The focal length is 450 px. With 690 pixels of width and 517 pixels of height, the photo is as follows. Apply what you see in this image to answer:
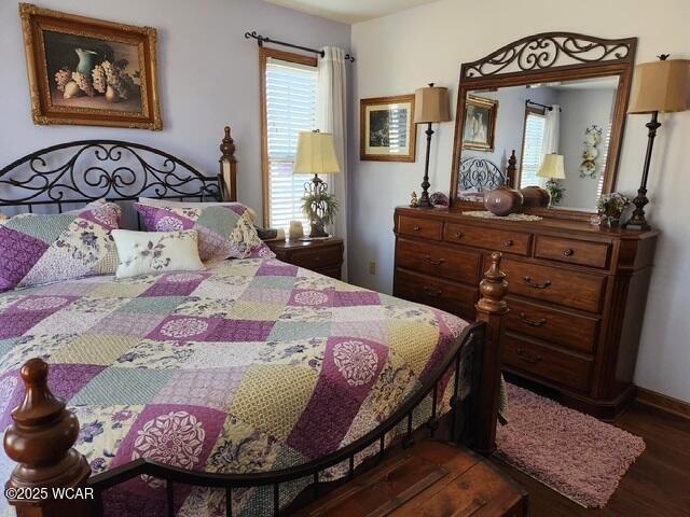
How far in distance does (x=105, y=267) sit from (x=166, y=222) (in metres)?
0.44

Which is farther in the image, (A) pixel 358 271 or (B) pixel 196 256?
(A) pixel 358 271

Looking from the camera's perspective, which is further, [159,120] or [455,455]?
[159,120]

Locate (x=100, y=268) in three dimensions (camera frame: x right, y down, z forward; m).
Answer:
(-1.21, 0.05, 2.25)

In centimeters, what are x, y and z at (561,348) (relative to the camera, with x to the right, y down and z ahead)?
(121, 50, 253)

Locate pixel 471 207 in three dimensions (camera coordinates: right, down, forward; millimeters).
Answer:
(921, -372, 3291)

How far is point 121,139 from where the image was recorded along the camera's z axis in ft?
9.39

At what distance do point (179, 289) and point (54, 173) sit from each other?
1285mm

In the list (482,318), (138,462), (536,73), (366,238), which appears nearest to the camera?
(138,462)

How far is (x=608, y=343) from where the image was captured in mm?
2354

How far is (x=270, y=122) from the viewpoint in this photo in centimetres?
355

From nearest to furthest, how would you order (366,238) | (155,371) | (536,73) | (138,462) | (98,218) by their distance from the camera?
(138,462) → (155,371) → (98,218) → (536,73) → (366,238)

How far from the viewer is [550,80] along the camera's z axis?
2.79m

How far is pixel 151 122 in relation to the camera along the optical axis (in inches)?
116

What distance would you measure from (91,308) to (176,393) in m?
0.84

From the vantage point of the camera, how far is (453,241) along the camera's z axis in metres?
3.00

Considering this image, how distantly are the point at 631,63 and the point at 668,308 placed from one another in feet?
4.48

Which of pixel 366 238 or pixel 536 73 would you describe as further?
pixel 366 238

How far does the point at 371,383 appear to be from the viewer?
1413 millimetres

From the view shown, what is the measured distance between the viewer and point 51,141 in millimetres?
2619

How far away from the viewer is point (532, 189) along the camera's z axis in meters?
2.98

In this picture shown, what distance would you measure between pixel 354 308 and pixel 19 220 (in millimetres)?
1659

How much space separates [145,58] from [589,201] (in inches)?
114
